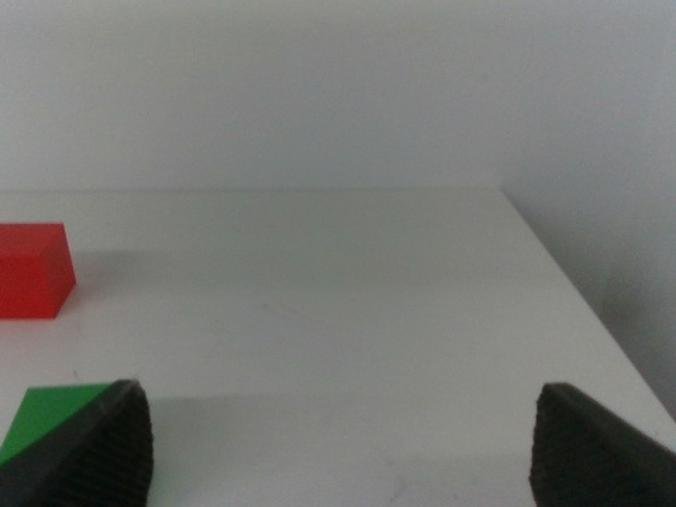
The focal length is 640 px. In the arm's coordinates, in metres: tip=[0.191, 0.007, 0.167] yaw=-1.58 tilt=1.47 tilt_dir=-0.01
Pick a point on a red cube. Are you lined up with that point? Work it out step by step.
Red cube: pixel (17, 259)
Where the gripper would land if it went straight down: below the image
Offset right in the image ~ -0.203 m
Offset up in the image ~ 0.289 m
Image right, in the arm's axes = (cos(yaw), sin(yaw)) = (cos(-1.58), sin(-1.58)) = (-0.009, -1.000)
Image up, in the arm's axes = (-sin(yaw), cos(yaw)) = (1.000, -0.009)
Move = offset right * image right + offset up * image up = -0.203 * (-0.009, -1.000) + 0.289 * (1.000, -0.009) = (0.291, 0.200) m
Target = tip + move = (0.191, 0.007) + (0.291, 0.200) = (0.482, 0.207) m
Length of the move = sqrt(0.291**2 + 0.200**2) = 0.353 m
Lined up (within 0.02 m)? 0.353 >= 0.02, so no
